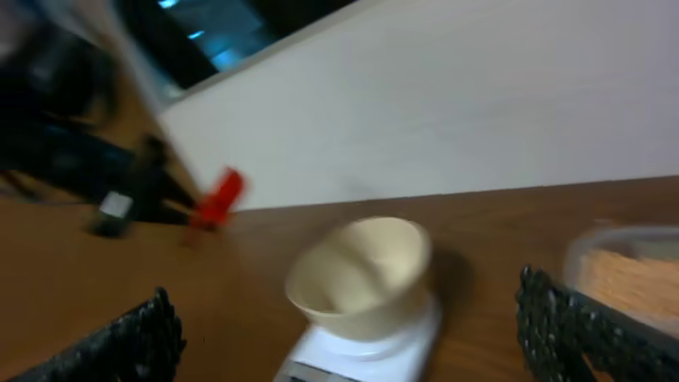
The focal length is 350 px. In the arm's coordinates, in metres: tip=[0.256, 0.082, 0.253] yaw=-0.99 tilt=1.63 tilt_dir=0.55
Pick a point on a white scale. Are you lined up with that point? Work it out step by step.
White scale: pixel (329, 359)
Going straight down, the gripper lands: below the image
Offset right in the image ≈ -0.100 m
Offset up in the image ≈ 0.222 m
Image right, in the arm's axes = (cos(yaw), sin(yaw)) = (cos(-0.99), sin(-0.99)) = (0.549, -0.836)
Image up, in the arm's axes = (-sin(yaw), cos(yaw)) = (0.836, 0.549)
Move = offset right × image right + offset up × image up = -0.100 × (0.549, -0.836) + 0.222 × (0.836, 0.549) = (0.131, 0.205) m
Target = tip + move = (0.256, 0.082) + (0.131, 0.205) = (0.387, 0.287) m
Distance to move = √(0.131² + 0.205²) = 0.243 m
Lined up (within 0.02 m)? 0.243 ≥ 0.02, so no
